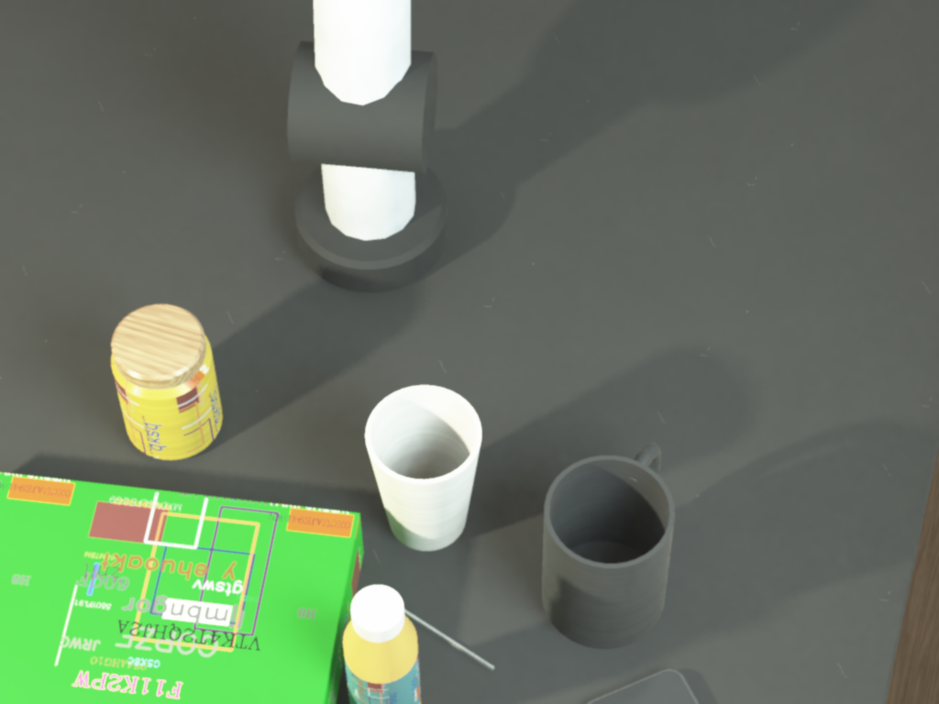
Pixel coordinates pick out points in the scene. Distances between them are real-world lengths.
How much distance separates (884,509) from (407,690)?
344mm

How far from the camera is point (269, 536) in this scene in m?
1.49

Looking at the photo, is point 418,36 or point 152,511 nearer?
point 152,511

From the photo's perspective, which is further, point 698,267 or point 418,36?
point 418,36

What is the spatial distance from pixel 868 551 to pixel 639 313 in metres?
0.23

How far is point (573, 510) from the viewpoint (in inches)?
58.98

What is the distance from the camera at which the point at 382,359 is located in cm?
162.6

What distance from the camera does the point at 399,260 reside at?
1.63m

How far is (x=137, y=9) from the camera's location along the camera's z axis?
5.915ft

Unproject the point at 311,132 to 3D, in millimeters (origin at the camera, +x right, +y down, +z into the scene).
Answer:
(-100, -140, 1539)

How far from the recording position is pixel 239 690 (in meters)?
1.43

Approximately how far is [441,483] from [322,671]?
133 mm

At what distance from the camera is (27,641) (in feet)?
4.77

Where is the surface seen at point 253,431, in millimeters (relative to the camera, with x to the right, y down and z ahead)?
(-142, 52, 1595)

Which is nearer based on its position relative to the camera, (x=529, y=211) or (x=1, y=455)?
(x=1, y=455)

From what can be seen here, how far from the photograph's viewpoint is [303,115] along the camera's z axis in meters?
1.53

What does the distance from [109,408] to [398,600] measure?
0.32 meters
